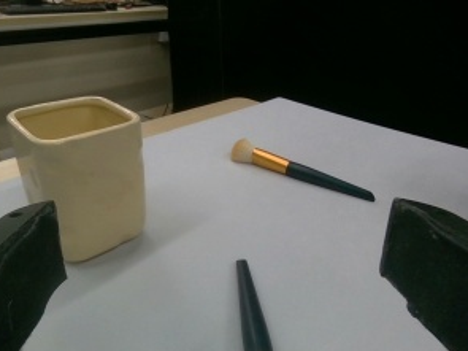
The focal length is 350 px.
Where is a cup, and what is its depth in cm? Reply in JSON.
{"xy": [84, 180], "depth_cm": 24.0}
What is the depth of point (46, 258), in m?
0.082
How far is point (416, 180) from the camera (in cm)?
40.6
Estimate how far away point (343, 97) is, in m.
1.084
